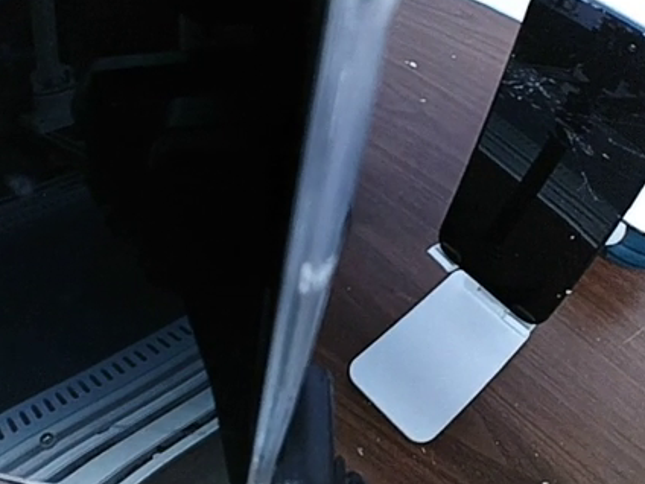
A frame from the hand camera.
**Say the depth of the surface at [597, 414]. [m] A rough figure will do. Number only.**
0.28

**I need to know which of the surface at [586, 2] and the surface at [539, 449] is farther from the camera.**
surface at [539, 449]

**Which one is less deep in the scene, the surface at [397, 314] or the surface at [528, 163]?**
surface at [528, 163]

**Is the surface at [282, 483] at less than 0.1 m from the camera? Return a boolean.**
true

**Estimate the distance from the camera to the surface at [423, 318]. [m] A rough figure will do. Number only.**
0.32

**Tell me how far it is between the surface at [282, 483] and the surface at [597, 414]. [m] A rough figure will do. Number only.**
0.28

